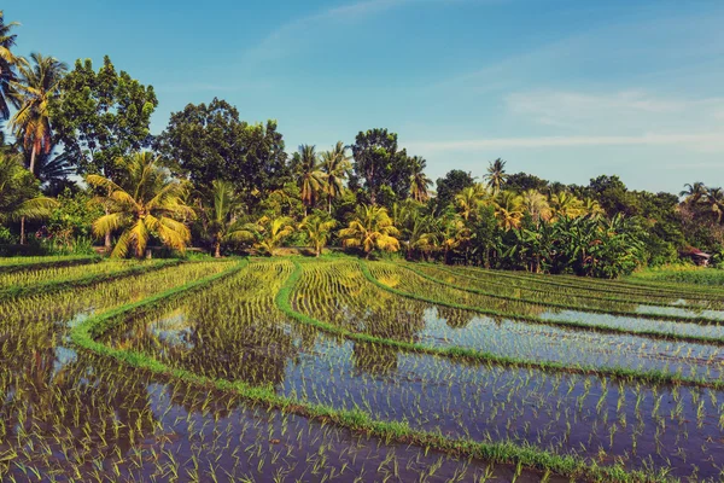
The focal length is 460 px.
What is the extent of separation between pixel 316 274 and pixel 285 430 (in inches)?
485

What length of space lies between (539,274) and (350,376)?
57.1 ft

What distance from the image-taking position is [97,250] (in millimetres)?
18359

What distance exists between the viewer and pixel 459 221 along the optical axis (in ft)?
83.6

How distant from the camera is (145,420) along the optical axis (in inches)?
166

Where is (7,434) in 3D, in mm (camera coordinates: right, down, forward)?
(-2960, 1608, 3822)

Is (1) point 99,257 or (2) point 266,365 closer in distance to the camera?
(2) point 266,365

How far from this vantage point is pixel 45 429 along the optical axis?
13.0 feet

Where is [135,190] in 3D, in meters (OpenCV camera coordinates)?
(-8.10, -1.84, 16.38)

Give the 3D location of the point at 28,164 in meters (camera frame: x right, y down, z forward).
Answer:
(-15.66, -3.60, 21.47)

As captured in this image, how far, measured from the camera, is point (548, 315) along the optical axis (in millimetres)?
10648

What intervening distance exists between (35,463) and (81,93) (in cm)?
1867

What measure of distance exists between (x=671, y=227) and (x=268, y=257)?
1146 inches

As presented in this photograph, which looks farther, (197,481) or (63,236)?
(63,236)

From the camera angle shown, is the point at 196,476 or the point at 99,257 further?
the point at 99,257

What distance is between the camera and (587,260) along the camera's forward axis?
21.3m

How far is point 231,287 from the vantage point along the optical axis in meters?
12.6

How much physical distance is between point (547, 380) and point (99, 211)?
19647 mm

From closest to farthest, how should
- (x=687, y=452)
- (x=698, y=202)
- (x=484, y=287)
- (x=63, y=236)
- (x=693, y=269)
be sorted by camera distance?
1. (x=687, y=452)
2. (x=484, y=287)
3. (x=63, y=236)
4. (x=693, y=269)
5. (x=698, y=202)

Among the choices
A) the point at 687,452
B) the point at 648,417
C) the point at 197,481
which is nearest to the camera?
the point at 197,481

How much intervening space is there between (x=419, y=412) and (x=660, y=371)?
377 centimetres

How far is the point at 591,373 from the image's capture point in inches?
245

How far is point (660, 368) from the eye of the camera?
668 cm
